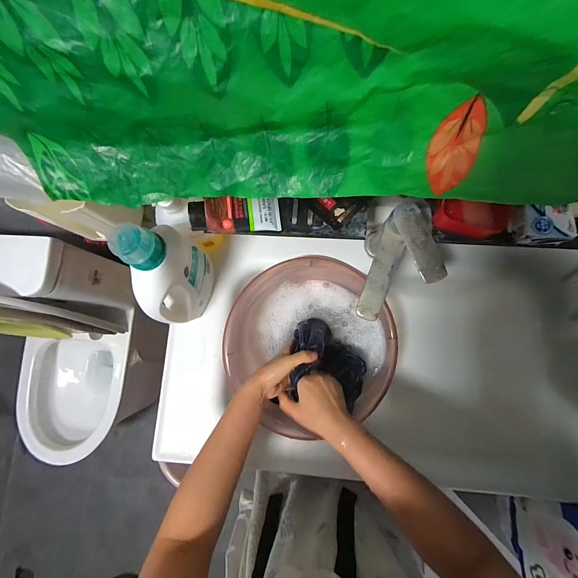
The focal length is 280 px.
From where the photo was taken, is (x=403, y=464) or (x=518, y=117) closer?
(x=518, y=117)

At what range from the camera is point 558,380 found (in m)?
0.51

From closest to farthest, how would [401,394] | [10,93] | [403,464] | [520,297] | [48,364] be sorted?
[10,93], [403,464], [520,297], [401,394], [48,364]

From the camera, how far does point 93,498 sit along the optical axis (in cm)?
123.6

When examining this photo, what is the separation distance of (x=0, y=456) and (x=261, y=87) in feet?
5.83

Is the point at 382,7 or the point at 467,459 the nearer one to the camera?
the point at 382,7

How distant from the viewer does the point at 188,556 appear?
12.48 inches

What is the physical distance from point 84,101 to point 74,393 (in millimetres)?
1288

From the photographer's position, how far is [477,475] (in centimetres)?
56.0

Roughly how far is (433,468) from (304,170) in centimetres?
69.8

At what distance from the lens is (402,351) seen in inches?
26.16

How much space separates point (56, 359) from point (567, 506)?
1.45m

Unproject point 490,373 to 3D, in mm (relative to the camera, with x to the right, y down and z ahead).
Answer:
(411, 172, 571)

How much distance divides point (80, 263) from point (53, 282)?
9.6cm

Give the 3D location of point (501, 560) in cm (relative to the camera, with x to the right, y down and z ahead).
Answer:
(24.3, 31.0, 32.0)

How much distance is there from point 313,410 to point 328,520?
0.848 ft

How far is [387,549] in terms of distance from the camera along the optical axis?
47.4cm

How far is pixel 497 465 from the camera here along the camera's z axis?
1.788 ft

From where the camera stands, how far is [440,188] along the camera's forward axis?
0.520 feet

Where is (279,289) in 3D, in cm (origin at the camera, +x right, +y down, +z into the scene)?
(-2.0, 0.0, 61.6)

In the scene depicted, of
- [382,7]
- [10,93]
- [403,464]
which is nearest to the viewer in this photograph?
[382,7]

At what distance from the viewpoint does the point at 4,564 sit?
118.4 centimetres
